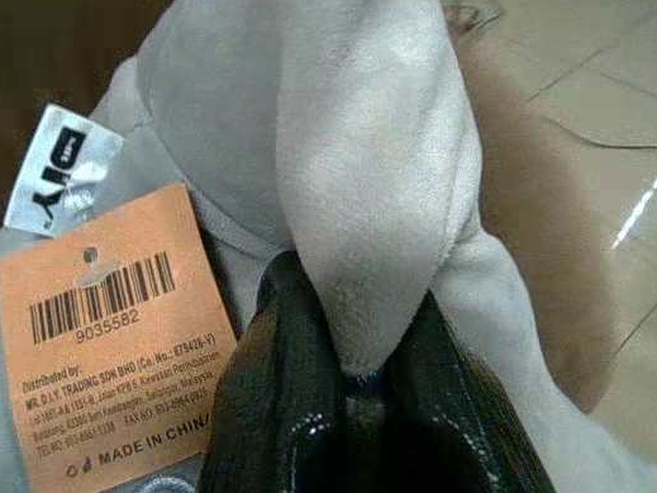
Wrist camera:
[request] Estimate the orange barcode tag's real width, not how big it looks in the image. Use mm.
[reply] about 48 millimeters
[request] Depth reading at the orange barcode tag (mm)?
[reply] about 107 millimeters
